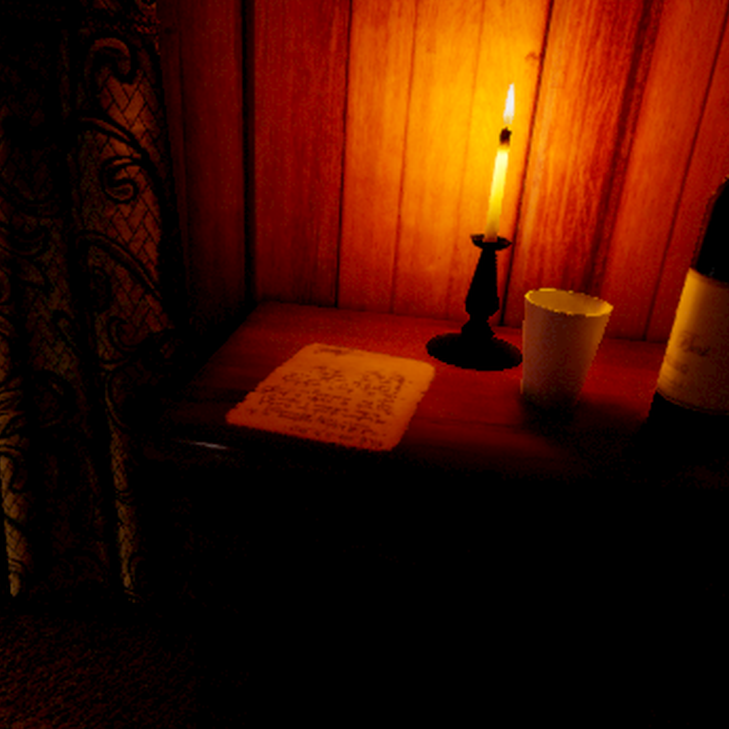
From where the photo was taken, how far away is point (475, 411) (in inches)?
33.7

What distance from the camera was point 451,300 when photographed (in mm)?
1212

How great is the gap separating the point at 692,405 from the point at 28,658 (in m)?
1.45

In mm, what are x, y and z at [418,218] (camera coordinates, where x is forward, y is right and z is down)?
(1168, 96, -245)

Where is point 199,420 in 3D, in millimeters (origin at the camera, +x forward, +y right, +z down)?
(788, -186, 67)

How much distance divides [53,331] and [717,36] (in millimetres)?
1139

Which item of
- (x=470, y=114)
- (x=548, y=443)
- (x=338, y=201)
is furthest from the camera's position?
(x=338, y=201)

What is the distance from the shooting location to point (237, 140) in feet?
3.81

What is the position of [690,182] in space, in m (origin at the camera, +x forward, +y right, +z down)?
(1.09, 0.54, -0.30)

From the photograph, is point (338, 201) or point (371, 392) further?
point (338, 201)

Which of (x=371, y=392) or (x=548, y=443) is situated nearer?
(x=548, y=443)

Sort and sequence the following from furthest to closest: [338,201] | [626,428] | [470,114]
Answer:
1. [338,201]
2. [470,114]
3. [626,428]

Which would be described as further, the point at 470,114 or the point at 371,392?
the point at 470,114

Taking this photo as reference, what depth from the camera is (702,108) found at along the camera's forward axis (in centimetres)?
105

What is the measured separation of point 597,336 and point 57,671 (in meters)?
1.32

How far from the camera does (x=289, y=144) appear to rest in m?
1.15

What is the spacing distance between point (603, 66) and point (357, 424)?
70 cm

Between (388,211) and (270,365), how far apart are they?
38cm

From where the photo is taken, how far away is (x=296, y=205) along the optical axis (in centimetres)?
119

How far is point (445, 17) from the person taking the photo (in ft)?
3.47

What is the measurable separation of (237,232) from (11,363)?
1.41 feet

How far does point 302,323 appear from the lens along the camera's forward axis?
3.72 ft

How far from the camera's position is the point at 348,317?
46.6 inches
